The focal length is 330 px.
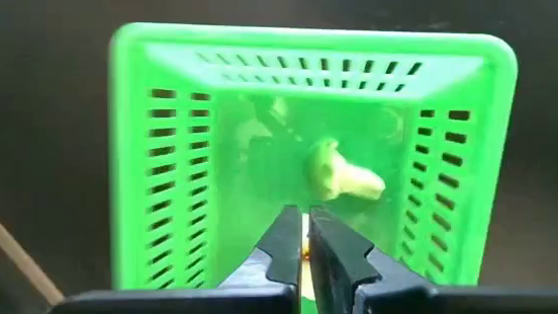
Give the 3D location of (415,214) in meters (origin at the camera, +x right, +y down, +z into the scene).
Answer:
(0.056, 0.023, 0.133)

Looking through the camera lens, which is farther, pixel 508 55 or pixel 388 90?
pixel 388 90

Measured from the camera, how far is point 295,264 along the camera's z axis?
66mm

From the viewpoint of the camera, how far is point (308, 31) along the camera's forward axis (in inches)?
3.56

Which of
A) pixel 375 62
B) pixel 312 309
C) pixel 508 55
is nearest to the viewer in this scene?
pixel 508 55

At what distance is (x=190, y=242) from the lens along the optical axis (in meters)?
0.148

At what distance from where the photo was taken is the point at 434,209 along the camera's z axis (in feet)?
0.386

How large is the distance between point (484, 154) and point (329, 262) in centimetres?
5.3

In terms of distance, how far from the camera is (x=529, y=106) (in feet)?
0.438

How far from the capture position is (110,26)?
6.42 inches

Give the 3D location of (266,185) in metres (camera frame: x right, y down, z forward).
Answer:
(-0.006, 0.014, 0.158)

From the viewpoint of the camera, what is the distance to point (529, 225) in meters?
0.139

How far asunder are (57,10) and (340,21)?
14.3 cm

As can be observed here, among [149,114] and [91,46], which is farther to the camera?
[91,46]

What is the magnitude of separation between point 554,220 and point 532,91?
0.182 feet

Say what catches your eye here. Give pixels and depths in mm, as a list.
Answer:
- whitish bulb (342, 173): 142 mm
- green basket (173, 173): 131 mm

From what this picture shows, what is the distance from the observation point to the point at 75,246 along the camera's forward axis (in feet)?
0.613

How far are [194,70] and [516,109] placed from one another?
0.431 feet
